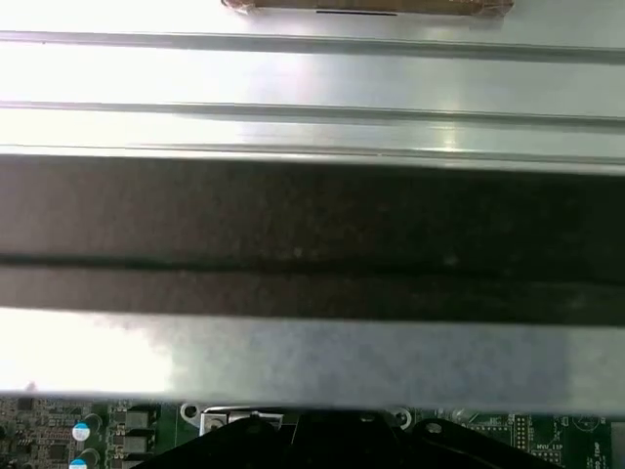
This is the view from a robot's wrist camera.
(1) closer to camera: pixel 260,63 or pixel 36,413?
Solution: pixel 36,413
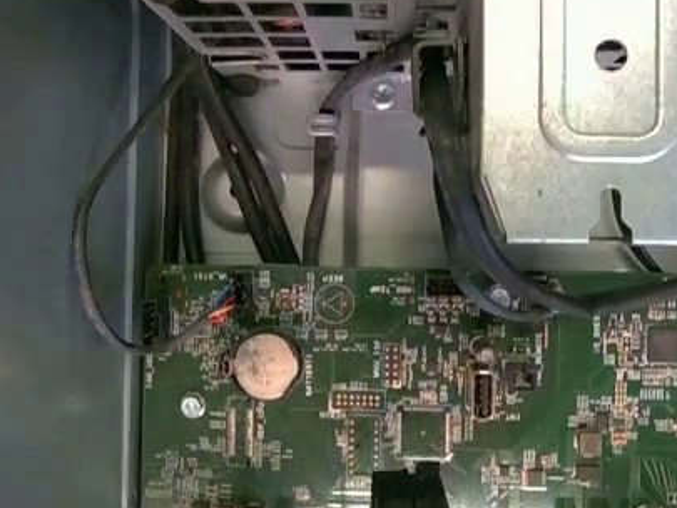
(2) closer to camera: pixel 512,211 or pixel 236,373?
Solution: pixel 512,211
